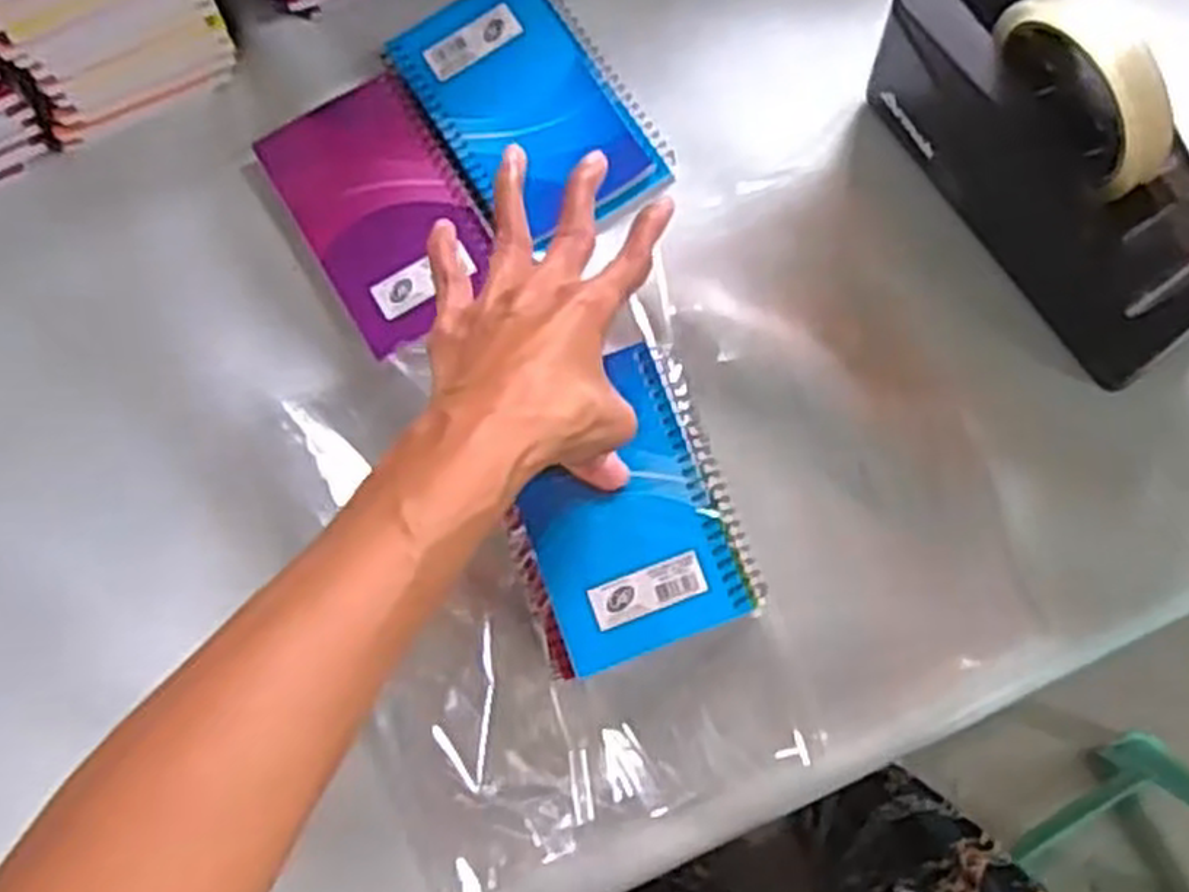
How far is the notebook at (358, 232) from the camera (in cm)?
54.3
